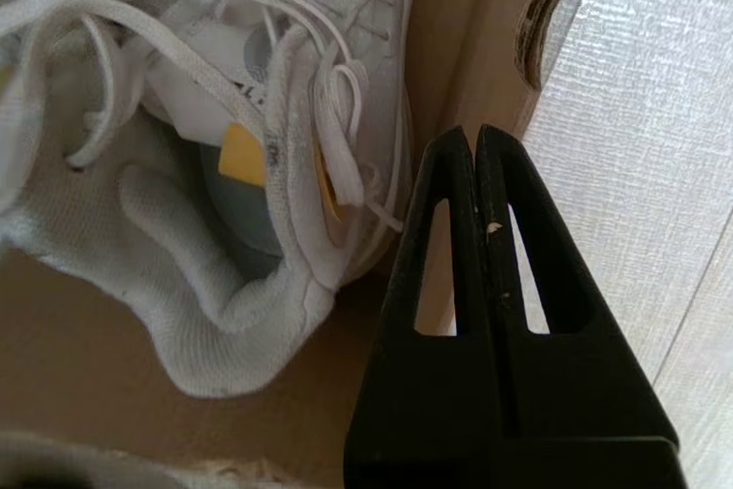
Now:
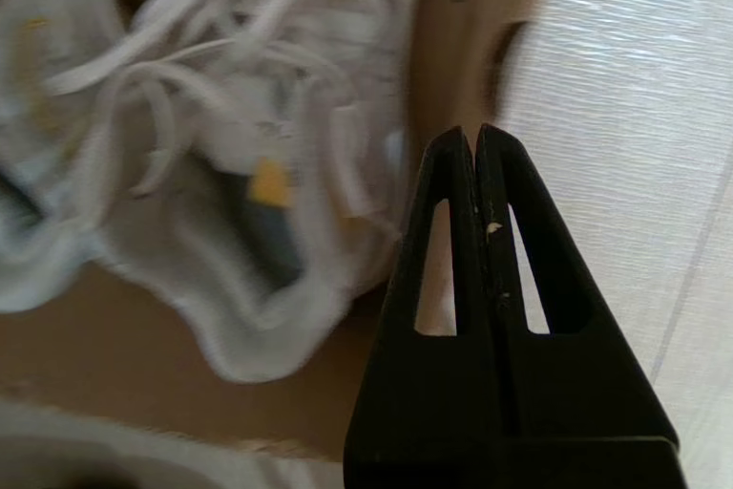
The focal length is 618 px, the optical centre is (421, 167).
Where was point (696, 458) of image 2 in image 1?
[696, 461]
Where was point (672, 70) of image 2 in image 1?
[706, 41]
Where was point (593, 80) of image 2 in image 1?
[617, 50]
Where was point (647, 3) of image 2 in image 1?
out of view
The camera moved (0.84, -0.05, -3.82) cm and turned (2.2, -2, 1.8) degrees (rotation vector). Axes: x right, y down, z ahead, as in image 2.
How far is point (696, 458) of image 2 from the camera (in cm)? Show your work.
In image 1: (696, 461)
Lens distortion: small
Corrected for the turn = (696, 461) rotated by (-2.2, 2, -1.8) degrees = (738, 486)
Parallax in x = 738 − 696 = 42 px
Pixels from centre = 738 − 421 = 317 px
Depth = (focal length × move right − pixels from centre × move ahead) / parallax = (618 × 0.84 − 317 × (-3.82)) / 42 = (519.12 − (-1210.94)) / 42 = 1730.06 / 42 = 41.2 cm
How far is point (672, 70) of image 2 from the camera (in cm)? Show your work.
In image 1: (706, 41)
Lens distortion: small
Corrected for the turn = (706, 41) rotated by (-2.2, 2, -1.8) degrees = (727, 54)
Parallax in x = 727 − 672 = 55 px
Pixels from centre = 727 − 421 = 306 px
Depth = (focal length × move right − pixels from centre × move ahead) / parallax = (618 × 0.84 − 306 × (-3.82)) / 55 = (519.12 − (-1168.92)) / 55 = 1688.04 / 55 = 30.7 cm
